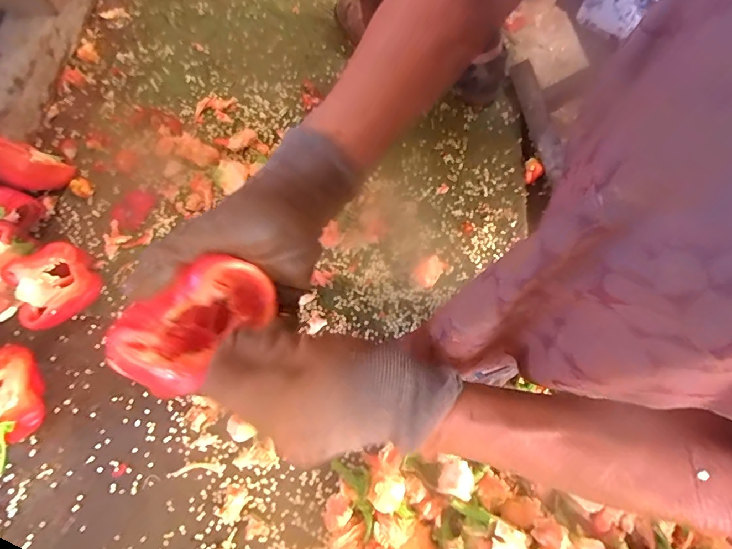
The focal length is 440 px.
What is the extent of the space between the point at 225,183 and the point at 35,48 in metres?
0.298

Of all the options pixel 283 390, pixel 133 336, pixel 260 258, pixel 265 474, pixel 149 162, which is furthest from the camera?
pixel 149 162

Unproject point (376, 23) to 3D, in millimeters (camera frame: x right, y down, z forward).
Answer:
(8, -179, 311)

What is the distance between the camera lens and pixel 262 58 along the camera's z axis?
0.602 m

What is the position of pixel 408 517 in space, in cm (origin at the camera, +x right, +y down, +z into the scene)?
(3.9, 22.0, 39.5)

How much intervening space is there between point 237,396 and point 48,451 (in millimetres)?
340

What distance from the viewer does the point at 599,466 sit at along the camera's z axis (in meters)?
0.223

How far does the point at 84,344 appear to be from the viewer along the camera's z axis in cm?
47.5

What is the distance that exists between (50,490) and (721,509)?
52.8cm

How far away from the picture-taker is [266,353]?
0.808ft

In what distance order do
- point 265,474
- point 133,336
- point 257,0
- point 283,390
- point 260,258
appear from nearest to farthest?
1. point 283,390
2. point 133,336
3. point 260,258
4. point 265,474
5. point 257,0

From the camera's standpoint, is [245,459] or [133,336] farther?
[245,459]

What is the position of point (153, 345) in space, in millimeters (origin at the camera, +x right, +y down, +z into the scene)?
(-128, 43, 270)

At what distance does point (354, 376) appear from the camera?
0.780 feet

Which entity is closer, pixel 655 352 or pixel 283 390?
pixel 655 352

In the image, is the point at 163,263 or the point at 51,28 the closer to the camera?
the point at 163,263

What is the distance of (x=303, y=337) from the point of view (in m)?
0.254

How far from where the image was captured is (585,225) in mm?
107

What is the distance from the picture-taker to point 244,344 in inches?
9.92

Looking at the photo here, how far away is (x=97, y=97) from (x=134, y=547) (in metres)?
0.533

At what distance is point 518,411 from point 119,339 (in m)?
0.230

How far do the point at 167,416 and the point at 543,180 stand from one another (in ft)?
1.689

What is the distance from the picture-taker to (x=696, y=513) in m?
0.213
